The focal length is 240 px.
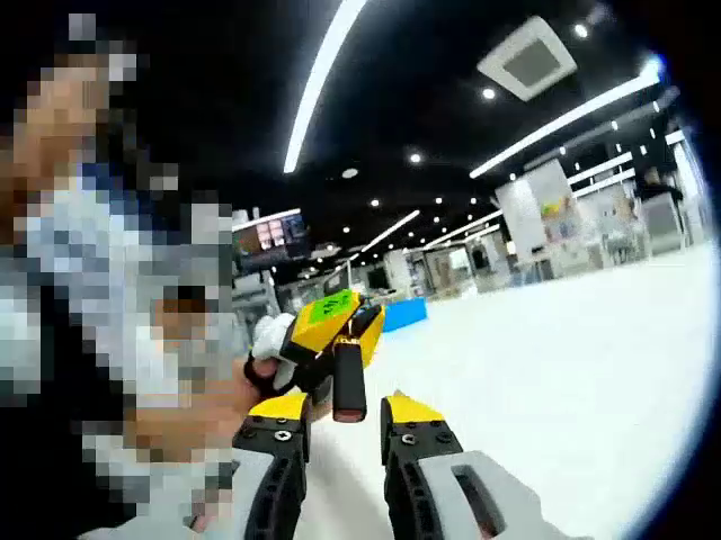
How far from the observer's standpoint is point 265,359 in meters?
0.17

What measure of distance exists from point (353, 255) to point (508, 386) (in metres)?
5.37

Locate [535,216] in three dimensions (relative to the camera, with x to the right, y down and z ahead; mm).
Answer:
(3678, -1342, 3532)

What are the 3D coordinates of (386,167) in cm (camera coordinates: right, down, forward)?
(56.6, -183.2, 337.2)

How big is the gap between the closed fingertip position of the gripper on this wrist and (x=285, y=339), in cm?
6.4

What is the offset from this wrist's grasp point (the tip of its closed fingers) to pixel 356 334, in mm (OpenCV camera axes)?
(-8, -25, 10)

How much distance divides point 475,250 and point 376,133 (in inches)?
148.48

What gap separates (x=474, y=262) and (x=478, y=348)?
5413 mm

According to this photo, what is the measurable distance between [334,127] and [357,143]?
46.2 cm

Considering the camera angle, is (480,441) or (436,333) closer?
(480,441)

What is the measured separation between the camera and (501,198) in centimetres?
441.4

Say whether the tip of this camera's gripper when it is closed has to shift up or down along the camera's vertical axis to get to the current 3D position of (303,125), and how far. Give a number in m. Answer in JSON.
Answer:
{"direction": "up", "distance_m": 1.569}

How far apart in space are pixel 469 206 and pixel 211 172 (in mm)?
5350

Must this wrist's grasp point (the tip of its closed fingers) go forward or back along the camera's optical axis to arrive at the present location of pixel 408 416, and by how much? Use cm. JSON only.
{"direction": "back", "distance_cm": 4.7}

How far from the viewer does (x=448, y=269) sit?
17.144 feet

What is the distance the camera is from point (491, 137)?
2.71 m

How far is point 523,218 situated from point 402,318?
4.81 meters

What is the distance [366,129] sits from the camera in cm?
252.1

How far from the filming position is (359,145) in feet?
9.19

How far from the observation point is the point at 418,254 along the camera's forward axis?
5.37 meters

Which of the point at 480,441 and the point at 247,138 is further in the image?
the point at 247,138

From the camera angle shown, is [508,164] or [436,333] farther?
[508,164]

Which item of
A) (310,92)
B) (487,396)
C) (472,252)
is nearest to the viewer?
(487,396)

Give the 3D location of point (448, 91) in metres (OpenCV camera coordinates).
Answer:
(1.131, -2.219, 1.888)

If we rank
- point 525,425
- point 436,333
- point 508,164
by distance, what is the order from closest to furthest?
point 525,425
point 436,333
point 508,164

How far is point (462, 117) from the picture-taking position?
2.33 m

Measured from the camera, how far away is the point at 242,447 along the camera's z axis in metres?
0.06
